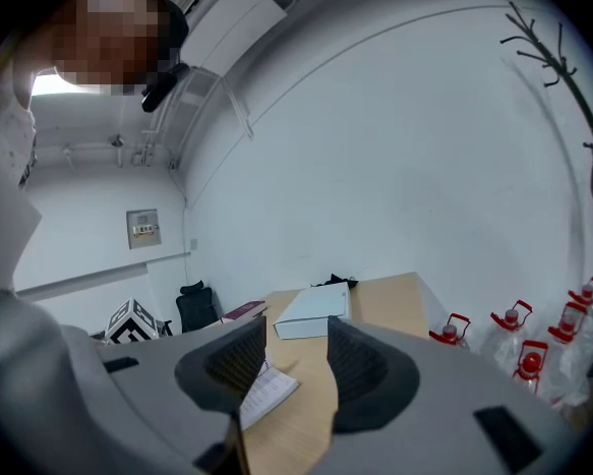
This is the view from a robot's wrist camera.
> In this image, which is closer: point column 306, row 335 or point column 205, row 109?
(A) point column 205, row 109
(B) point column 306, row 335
(B) point column 306, row 335
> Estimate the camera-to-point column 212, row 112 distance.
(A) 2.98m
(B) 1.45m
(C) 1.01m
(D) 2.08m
(B) 1.45m
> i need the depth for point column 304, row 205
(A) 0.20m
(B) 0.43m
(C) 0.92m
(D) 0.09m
(C) 0.92m
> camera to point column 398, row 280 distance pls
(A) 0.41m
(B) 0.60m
(B) 0.60m
